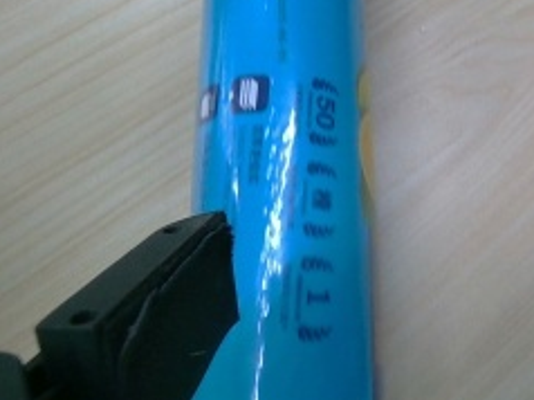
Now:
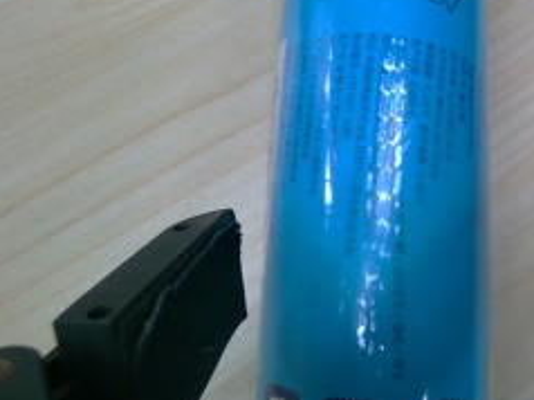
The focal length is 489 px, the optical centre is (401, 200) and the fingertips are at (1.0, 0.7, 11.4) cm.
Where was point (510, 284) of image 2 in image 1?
[407, 94]
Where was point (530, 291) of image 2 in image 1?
[424, 98]
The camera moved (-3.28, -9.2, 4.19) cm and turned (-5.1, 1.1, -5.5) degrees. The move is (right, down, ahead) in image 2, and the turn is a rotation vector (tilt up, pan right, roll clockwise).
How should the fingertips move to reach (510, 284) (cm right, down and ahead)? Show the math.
Same point in image 1: (407, 94)
Lens distortion: small
Corrected for the turn = (407, 94) rotated by (5.1, -1.1, 5.5) degrees = (410, 48)
Disparity in y = 48 - 284 = -236 px
Pixels from centre = 48 - 200 = -152 px
Depth = (focal length · move down - pixels from centre · move ahead) / disparity = (489 · (-9.2) - (-152) · 4.19) / (-236) = (-4498.8 - (-636.88)) / (-236) = -3861.92 / (-236) = 16.4 cm
Right of the camera = (x - centre x) · depth / focal length = (510 - 401) · 16.4 / 489 = 3.7 cm
Down from the camera = (y - centre y) · depth / focal length = (284 - 200) · 16.4 / 489 = 2.8 cm
Offset = (right, down, depth) - fingertips = (3.7, 2.8, 16.4) - (1.0, 0.7, 11.4) = (2.7, 2.1, 5.0) cm
Between the fingers? no
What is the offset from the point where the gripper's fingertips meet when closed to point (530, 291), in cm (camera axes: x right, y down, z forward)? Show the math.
Same point in image 1: (424, 98)
Lens distortion: small
Corrected for the turn = (424, 98) rotated by (5.1, -1.1, 5.5) degrees = (427, 54)
Disparity in y = 54 - 291 = -237 px
Pixels from centre = 54 - 200 = -146 px
Depth = (focal length · move down - pixels from centre · move ahead) / disparity = (489 · (-9.2) - (-146) · 4.19) / (-237) = (-4498.8 - (-611.74)) / (-237) = -3887.06 / (-237) = 16.4 cm
Right of the camera = (x - centre x) · depth / focal length = (530 - 401) · 16.4 / 489 = 4.3 cm
Down from the camera = (y - centre y) · depth / focal length = (291 - 200) · 16.4 / 489 = 3.1 cm
Offset = (right, down, depth) - fingertips = (4.3, 3.1, 16.4) - (1.0, 0.7, 11.4) = (3.3, 2.4, 5.0) cm
Between the fingers? no
